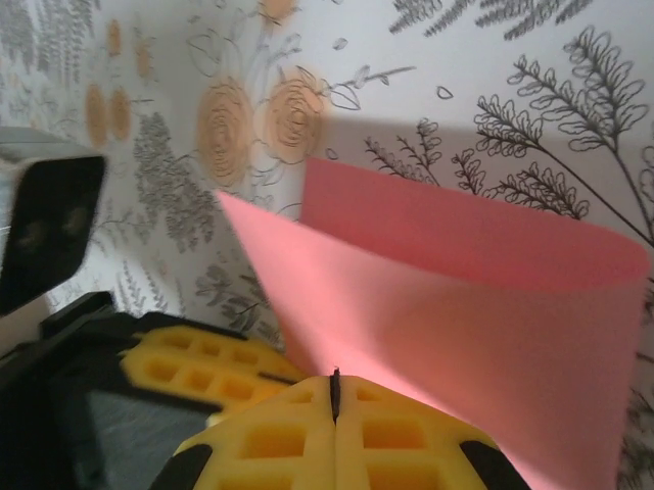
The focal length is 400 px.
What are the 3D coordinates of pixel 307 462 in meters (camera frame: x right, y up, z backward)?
(-0.003, -0.032, -0.058)

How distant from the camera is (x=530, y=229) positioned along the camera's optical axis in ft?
0.27

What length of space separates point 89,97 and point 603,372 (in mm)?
298

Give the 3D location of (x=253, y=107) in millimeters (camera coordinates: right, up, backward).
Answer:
(-27, 48, -140)

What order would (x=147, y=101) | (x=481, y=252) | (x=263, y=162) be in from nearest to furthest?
(x=481, y=252)
(x=263, y=162)
(x=147, y=101)

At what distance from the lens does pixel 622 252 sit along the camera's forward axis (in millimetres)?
72

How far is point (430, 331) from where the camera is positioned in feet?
0.32

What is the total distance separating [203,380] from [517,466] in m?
0.09

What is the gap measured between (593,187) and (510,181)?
15mm

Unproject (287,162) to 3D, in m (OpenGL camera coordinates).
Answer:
(-0.014, 0.027, -0.132)

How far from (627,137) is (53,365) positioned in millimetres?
151

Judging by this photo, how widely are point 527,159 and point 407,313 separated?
0.05 meters

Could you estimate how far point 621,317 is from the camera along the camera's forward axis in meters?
0.07

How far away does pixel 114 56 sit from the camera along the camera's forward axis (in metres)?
0.22

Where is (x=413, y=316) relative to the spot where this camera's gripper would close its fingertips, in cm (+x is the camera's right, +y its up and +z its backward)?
(2.0, 1.7, -0.8)

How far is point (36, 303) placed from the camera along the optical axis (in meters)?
0.14

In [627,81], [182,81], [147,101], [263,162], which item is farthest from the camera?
[147,101]

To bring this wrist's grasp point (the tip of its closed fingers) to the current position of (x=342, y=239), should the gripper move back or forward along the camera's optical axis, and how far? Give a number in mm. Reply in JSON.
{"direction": "forward", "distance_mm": 27}

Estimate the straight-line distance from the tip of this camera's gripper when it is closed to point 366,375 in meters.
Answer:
0.03

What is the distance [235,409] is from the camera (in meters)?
0.11

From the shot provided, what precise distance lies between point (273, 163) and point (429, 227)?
2.46 inches

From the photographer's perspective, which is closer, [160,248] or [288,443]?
[288,443]

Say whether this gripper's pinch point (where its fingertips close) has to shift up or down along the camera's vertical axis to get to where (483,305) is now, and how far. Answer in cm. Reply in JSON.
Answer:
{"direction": "up", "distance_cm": 2.2}

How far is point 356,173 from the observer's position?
4.43 inches

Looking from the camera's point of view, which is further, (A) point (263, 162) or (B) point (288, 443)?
(A) point (263, 162)

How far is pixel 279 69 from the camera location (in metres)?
0.13

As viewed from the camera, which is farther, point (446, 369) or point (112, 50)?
point (112, 50)
